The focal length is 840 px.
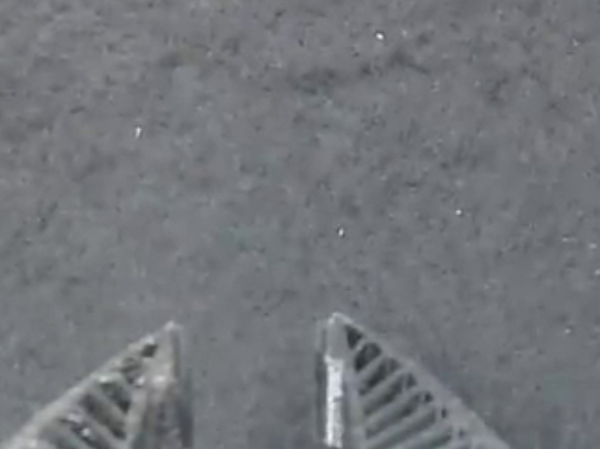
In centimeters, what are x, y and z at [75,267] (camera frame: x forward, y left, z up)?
(15.6, 4.2, -0.8)

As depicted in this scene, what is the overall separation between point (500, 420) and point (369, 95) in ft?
0.227

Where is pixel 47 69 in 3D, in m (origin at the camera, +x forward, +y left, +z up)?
(0.165, 0.049, 0.030)

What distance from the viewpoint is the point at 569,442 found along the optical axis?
0.541 feet

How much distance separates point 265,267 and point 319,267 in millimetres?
11

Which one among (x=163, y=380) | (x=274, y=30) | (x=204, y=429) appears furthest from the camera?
(x=274, y=30)

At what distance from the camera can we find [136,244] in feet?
0.522

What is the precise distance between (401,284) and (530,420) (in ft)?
0.117

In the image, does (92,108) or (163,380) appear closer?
(163,380)

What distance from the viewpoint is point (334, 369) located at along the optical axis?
4.95 inches

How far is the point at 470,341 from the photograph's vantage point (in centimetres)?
16.6

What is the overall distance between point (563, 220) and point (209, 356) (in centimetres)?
7.8

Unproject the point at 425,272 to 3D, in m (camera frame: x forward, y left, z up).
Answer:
(0.168, -0.025, -0.010)

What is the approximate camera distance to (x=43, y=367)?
0.151 meters

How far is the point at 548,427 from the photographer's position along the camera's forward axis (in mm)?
165

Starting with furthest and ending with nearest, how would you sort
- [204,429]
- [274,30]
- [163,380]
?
[274,30] > [204,429] > [163,380]

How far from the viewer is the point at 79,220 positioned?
159 mm

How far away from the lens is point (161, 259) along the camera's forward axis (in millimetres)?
159

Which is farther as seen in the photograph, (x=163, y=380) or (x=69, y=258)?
(x=69, y=258)

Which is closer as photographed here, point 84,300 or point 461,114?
point 84,300

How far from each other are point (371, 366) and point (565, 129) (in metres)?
0.084

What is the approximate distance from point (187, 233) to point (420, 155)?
0.165 ft

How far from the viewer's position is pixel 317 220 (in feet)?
0.547
